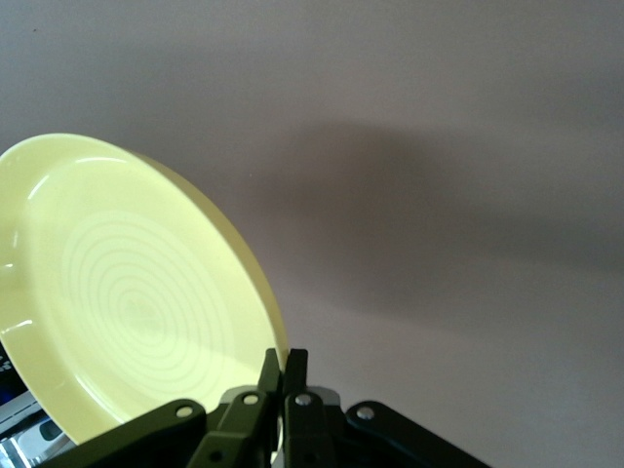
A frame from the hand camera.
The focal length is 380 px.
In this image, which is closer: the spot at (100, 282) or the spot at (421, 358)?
The spot at (100, 282).

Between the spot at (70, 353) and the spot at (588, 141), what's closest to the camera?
The spot at (70, 353).

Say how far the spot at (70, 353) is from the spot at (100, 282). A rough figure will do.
6 centimetres.

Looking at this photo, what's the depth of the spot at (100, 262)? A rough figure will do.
19 centimetres.

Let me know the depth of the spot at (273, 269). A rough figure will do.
42 centimetres.

